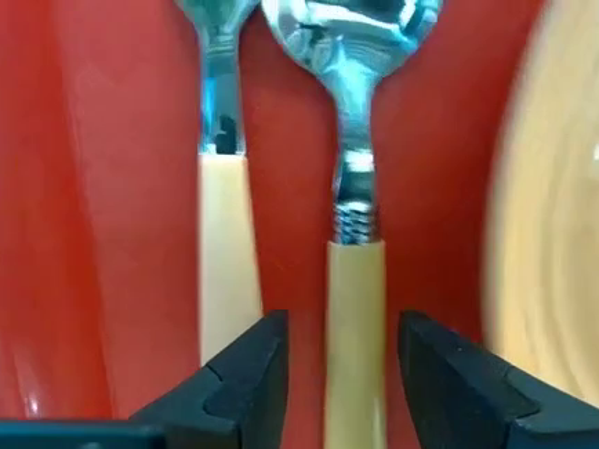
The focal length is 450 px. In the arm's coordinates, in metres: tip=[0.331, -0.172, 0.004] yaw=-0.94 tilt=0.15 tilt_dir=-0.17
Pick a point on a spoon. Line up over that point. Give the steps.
Spoon: at (349, 39)
Going straight down, the gripper lands at: (347, 326)
Offset right in the image ≈ 0.000 m
Offset up in the image ≈ 0.067 m
Image right, in the arm's axes = (cos(yaw), sin(yaw)) = (cos(-0.94), sin(-0.94)) = (0.590, -0.808)
Image up, in the arm's axes = (-sin(yaw), cos(yaw)) = (0.808, 0.590)
Move = offset right · image right + offset up · image up = 0.000 · (0.590, -0.808) + 0.067 · (0.808, 0.590) = (0.054, 0.040) m
Goal = tip + move = (0.331, -0.172) + (0.054, 0.040) = (0.385, -0.132) m
Length of the move = √(0.054² + 0.040²) = 0.067 m
Lined up already (within 0.02 m)? 0.067 ≥ 0.02, so no
